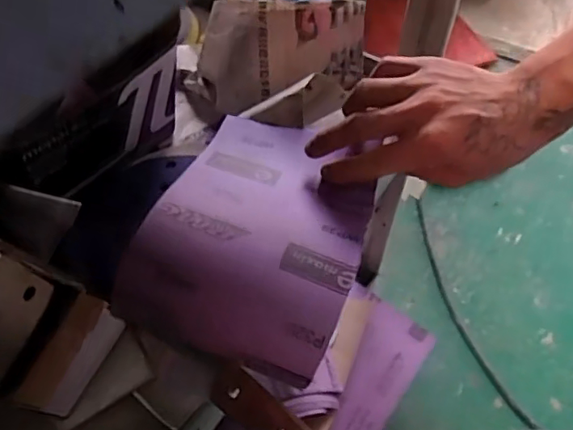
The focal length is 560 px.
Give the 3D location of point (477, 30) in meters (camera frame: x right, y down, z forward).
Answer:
(0.469, -0.454, 1.380)

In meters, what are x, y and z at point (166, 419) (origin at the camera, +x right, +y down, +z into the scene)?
(-0.080, 0.137, 0.376)

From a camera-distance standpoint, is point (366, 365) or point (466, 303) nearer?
point (366, 365)

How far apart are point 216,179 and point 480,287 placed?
688 mm

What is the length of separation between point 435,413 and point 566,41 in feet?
2.08

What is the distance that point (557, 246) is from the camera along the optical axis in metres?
1.03

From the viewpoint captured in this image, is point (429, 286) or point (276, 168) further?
point (429, 286)

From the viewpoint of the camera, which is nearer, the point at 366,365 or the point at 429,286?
the point at 366,365

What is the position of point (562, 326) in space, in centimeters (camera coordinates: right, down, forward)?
(46.0, 18.7, 93.7)

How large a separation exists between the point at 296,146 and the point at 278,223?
0.09m

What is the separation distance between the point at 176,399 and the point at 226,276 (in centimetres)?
9.6

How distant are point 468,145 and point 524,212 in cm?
77.4

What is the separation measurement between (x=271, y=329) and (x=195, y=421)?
0.09 metres

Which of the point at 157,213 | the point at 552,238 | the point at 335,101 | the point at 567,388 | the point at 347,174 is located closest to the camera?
the point at 157,213

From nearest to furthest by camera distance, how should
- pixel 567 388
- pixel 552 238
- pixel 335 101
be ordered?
pixel 335 101
pixel 567 388
pixel 552 238

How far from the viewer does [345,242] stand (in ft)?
1.28

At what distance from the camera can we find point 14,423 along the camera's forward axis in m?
0.39

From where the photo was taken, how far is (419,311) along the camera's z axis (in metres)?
0.95

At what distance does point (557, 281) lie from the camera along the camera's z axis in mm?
983

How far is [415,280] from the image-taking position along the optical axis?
969 mm

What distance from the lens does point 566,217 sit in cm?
106.8

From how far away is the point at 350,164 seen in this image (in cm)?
41.6

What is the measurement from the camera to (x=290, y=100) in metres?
0.46
